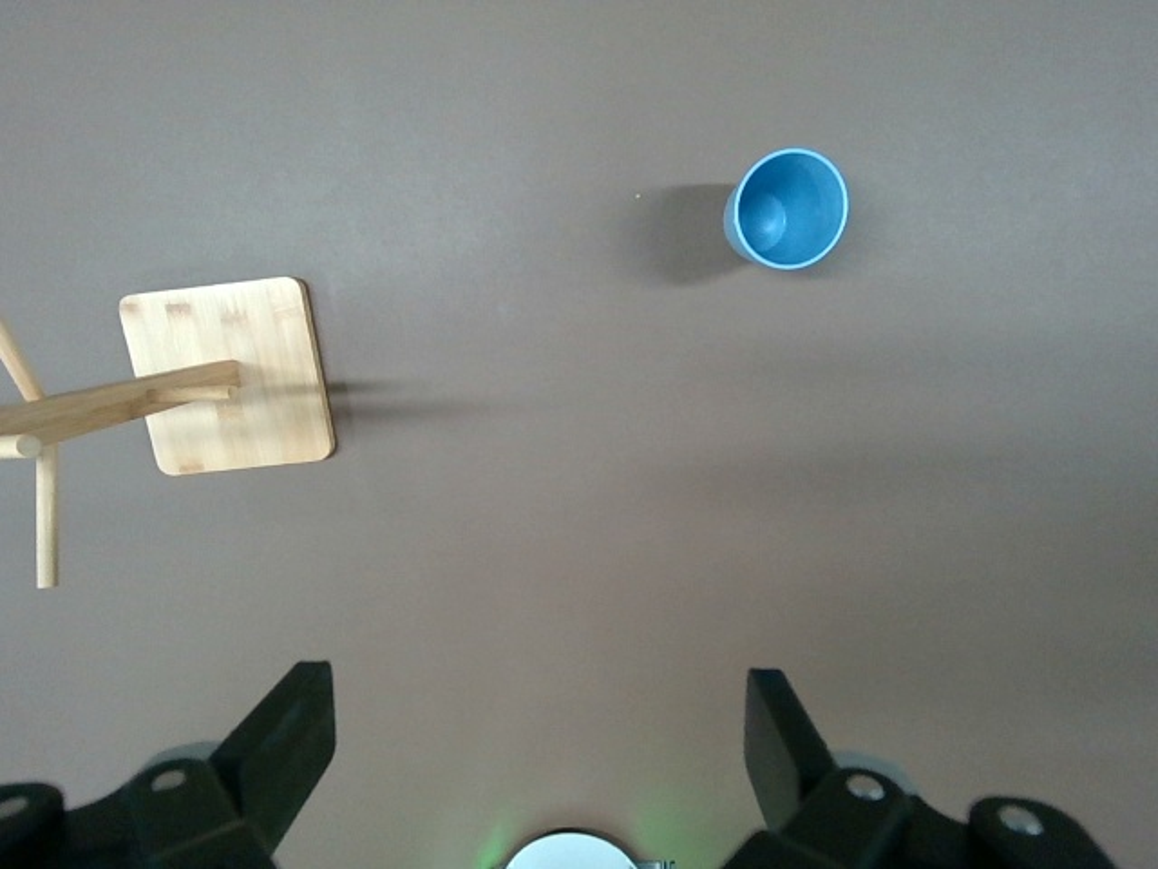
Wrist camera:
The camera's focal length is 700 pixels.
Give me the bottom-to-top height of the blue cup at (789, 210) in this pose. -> 96 millimetres.
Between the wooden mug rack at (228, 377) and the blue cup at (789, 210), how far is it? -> 483 millimetres.
